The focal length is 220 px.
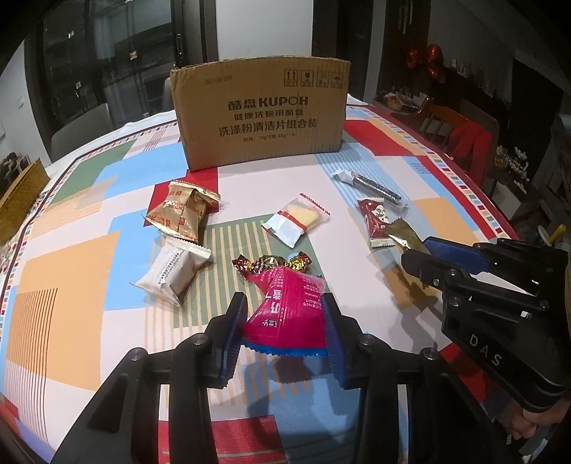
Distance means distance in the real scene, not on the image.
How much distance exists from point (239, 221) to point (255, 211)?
2.1 centimetres

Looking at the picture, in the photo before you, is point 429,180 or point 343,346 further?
point 429,180

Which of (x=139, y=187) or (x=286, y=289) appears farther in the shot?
(x=139, y=187)

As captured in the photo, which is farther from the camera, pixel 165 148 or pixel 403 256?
pixel 165 148

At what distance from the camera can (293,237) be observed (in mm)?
206

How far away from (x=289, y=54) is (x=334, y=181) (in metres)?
1.335

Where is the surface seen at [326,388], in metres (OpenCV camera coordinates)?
(0.030, 0.100, 0.125)

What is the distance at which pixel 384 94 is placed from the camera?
1.816 metres

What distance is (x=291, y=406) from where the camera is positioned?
11.7cm

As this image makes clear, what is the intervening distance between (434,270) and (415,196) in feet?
0.648

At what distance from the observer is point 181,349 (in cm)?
6.6

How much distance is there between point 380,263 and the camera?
0.194 m

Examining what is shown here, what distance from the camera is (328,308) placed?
0.098 m

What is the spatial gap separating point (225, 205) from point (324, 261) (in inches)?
5.08

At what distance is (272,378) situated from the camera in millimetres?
132

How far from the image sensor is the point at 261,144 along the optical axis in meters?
0.280

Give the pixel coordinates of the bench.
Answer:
(71, 271)

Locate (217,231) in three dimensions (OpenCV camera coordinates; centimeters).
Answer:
(-6.7, -1.2, 21.8)
